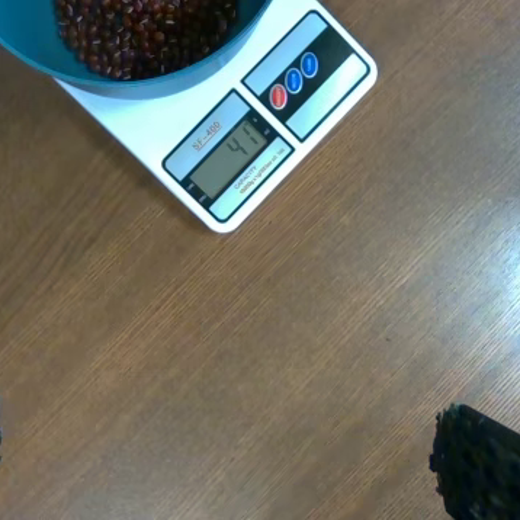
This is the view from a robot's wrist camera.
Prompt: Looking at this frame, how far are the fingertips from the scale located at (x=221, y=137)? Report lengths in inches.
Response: Around 9.2 inches

